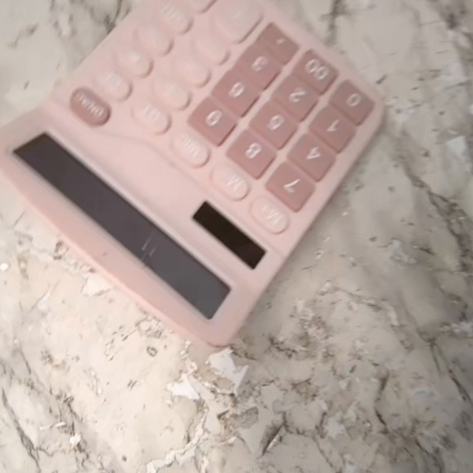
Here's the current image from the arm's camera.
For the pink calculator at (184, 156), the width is 0.118 metres.
